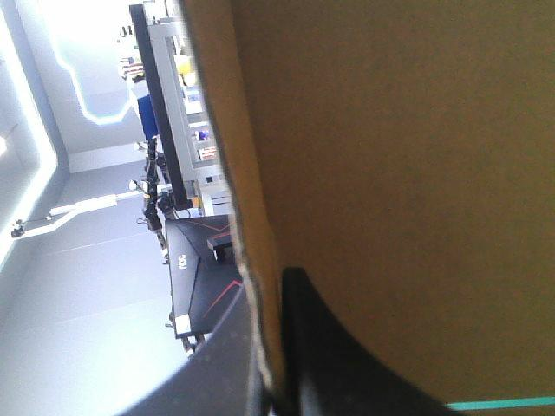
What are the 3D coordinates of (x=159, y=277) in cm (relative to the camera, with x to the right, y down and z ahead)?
(-88.7, 70.5, 332.3)

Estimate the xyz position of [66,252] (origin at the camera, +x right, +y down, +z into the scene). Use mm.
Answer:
(-1723, 549, 3591)

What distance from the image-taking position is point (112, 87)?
4242 millimetres

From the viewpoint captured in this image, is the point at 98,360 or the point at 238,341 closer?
the point at 238,341

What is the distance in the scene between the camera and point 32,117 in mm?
4006

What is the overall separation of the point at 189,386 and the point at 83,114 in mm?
4644

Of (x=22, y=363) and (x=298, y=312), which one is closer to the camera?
(x=298, y=312)

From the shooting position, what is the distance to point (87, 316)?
3013 millimetres

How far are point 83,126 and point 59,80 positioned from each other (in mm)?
475

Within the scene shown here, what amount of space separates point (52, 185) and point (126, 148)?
77.3cm

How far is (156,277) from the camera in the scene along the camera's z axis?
130.89 inches

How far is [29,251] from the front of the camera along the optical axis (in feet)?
11.699

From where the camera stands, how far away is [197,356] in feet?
0.250

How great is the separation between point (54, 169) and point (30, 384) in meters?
2.185

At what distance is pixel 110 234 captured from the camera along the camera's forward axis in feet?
12.432

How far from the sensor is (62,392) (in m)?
2.537

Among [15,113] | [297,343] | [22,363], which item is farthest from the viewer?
[15,113]
